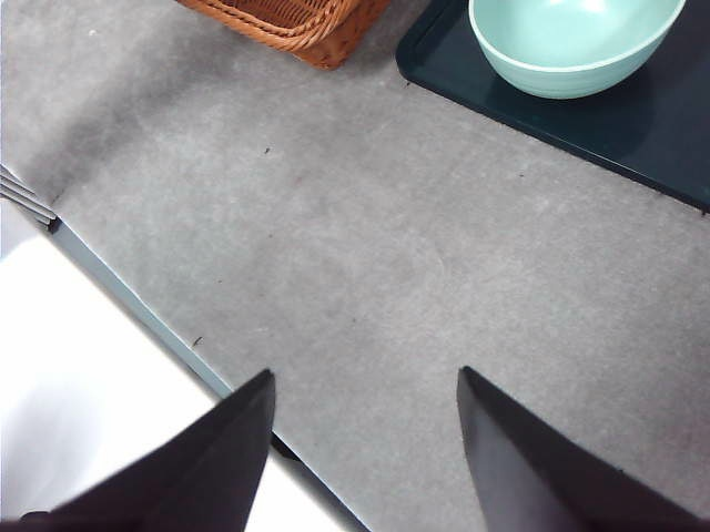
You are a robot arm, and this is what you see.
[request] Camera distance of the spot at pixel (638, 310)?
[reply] The spot at pixel (638, 310) sits about 10.8 inches away.
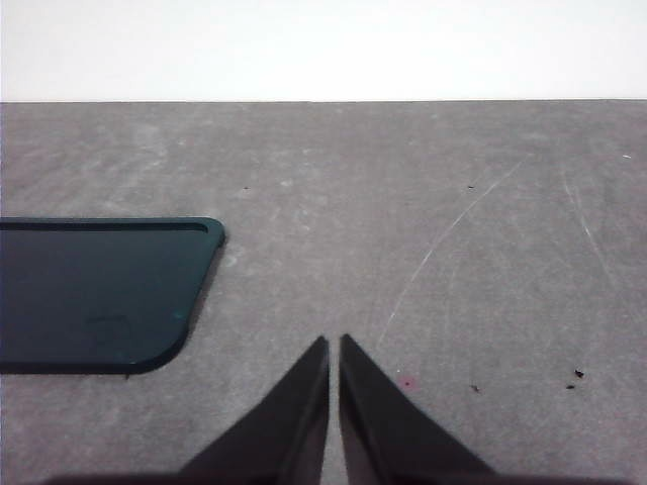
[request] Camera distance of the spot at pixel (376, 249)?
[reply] The spot at pixel (376, 249) sits about 14.3 inches away.
